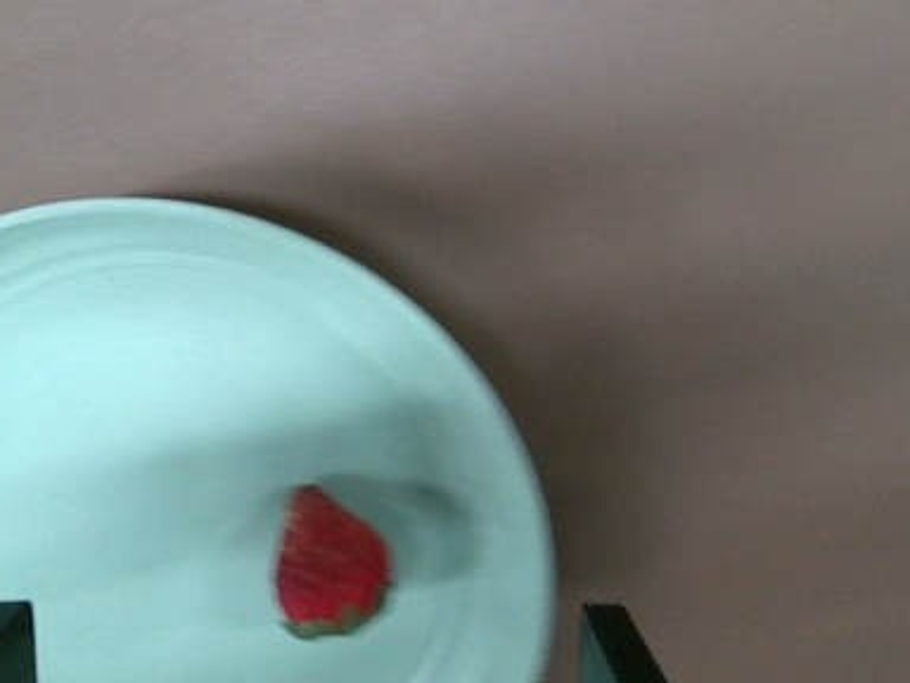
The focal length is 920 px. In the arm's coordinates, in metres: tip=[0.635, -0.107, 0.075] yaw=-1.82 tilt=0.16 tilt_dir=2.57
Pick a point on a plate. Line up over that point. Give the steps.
Plate: pixel (31, 435)
Where the gripper would land: (342, 447)
Gap right in the image ≈ -0.082 m
Gap up in the image ≈ 0.004 m
Image right, in the arm's axes = (cos(yaw), sin(yaw)) = (cos(-1.82), sin(-1.82)) = (-0.247, -0.969)
Image up, in the arm's axes = (-sin(yaw), cos(yaw)) = (0.969, -0.247)
Move = gap right * image right + gap up * image up = -0.082 * (-0.247, -0.969) + 0.004 * (0.969, -0.247) = (0.024, 0.078) m
Target = tip + move = (0.635, -0.107) + (0.024, 0.078) = (0.659, -0.029) m
Length of the move = sqrt(0.024^2 + 0.078^2) = 0.082 m
Lined up to begin with (within 0.02 m)? 0.082 >= 0.02, so no
